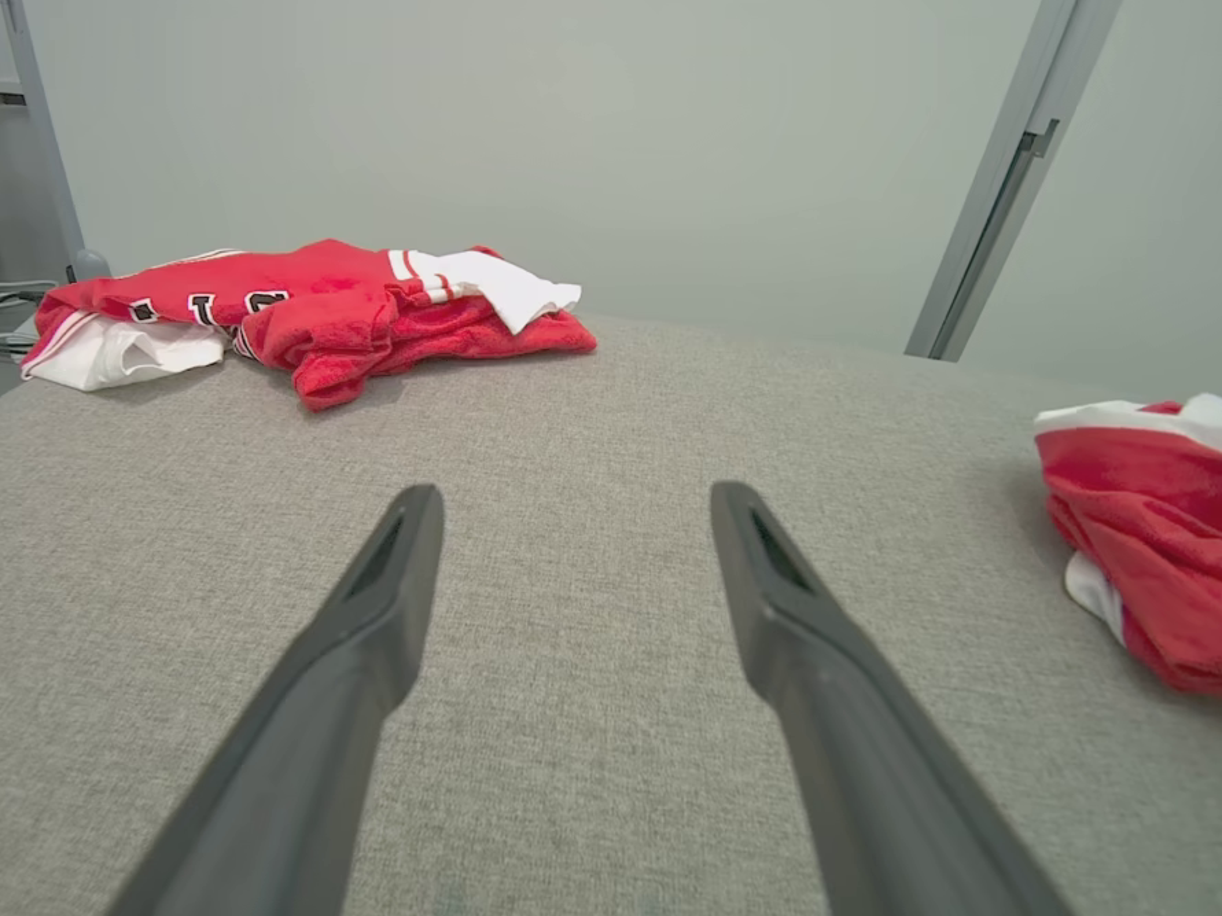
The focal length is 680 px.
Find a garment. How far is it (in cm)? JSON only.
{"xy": [339, 312], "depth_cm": 30.6}
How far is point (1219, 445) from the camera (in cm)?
23.5
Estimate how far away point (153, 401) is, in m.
0.32
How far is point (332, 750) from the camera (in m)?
0.07
